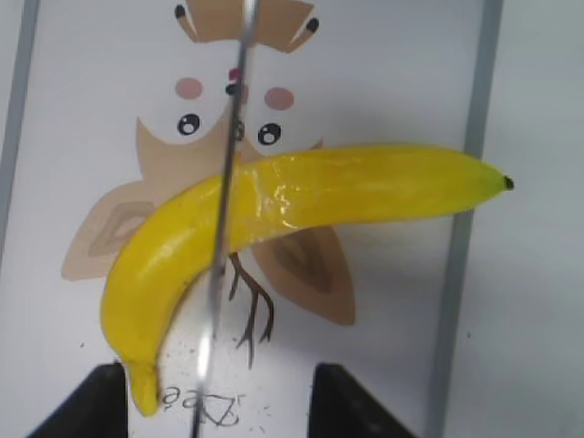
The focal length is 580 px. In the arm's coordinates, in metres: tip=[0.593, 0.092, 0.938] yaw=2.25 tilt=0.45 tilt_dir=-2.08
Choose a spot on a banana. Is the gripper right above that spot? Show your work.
Banana: at (287, 193)
Where the gripper would land: (270, 342)
Gap right in the image ≈ 0.010 m
Gap up in the image ≈ 0.063 m
Image right, in the arm's axes = (cos(yaw), sin(yaw)) = (cos(2.25), sin(2.25)) = (-0.628, 0.778)
Image up, in the arm's axes = (-sin(yaw), cos(yaw)) = (-0.778, -0.628)
Move = gap right × image right + gap up × image up = 0.010 × (-0.628, 0.778) + 0.063 × (-0.778, -0.628) = (-0.055, -0.032) m
New position = tip + move = (0.593, 0.092) + (-0.055, -0.032) = (0.538, 0.060) m
Length of the move = √((-0.055)² + (-0.032)²) = 0.064 m
Lined up (within 0.02 m)? 0.064 ≥ 0.02, so no
